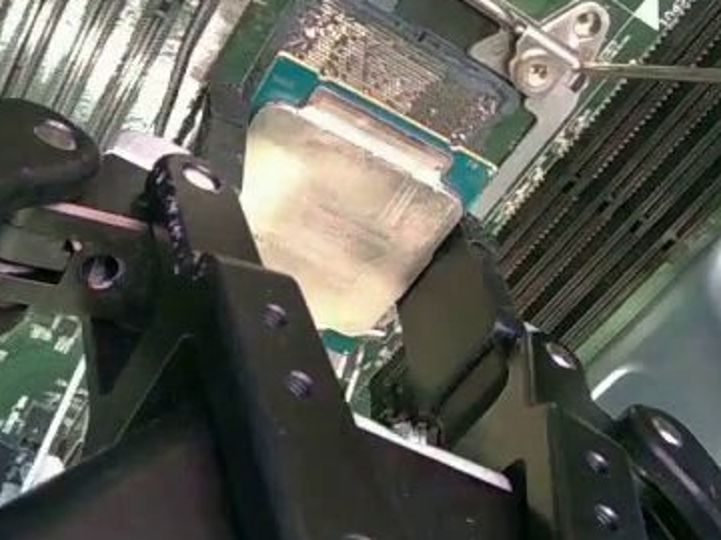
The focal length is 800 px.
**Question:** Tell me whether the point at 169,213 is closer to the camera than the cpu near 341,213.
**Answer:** yes

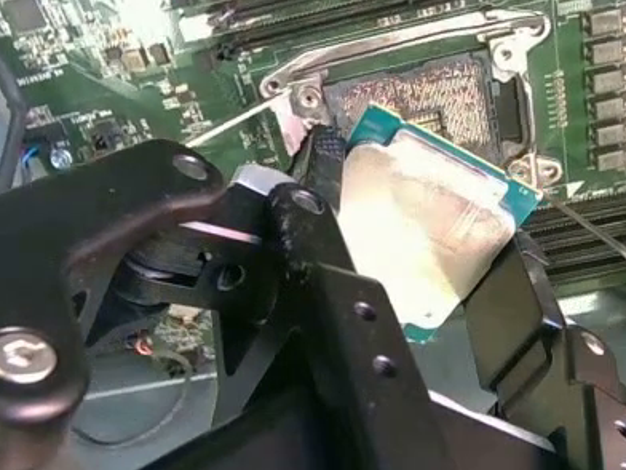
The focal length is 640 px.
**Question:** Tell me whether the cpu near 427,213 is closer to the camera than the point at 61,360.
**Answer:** no

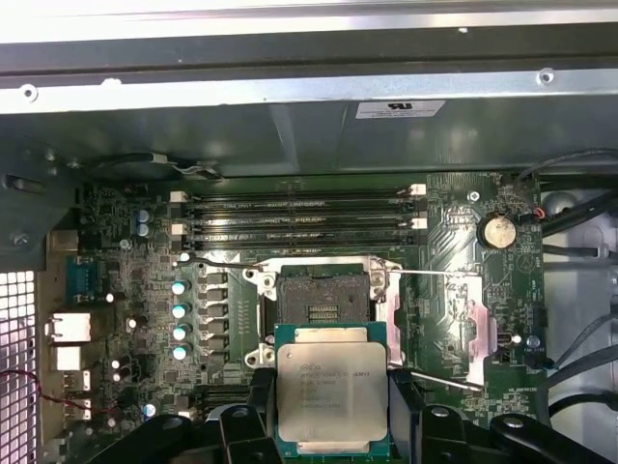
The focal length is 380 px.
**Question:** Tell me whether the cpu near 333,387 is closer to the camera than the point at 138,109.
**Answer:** no

